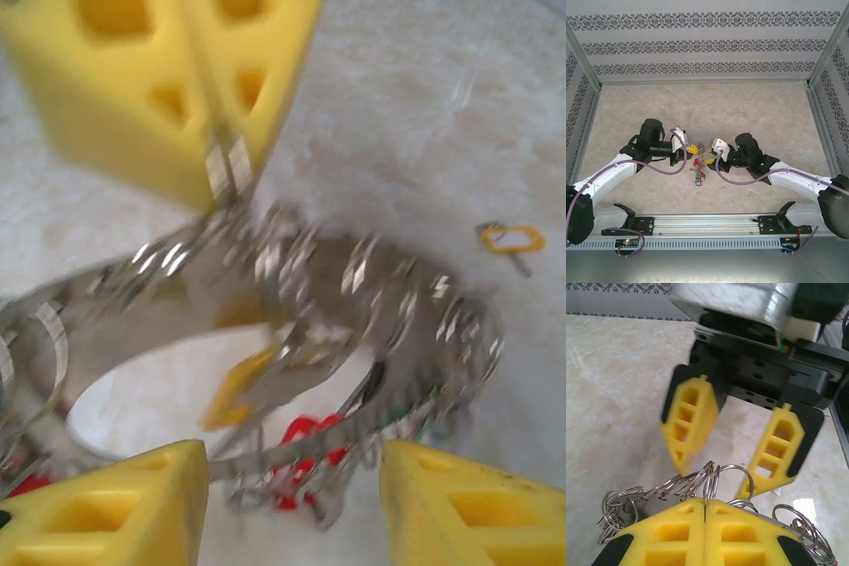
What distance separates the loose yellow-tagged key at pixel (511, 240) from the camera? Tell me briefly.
The loose yellow-tagged key at pixel (511, 240) sits about 33 cm away.
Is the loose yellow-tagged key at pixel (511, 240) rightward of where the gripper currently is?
yes
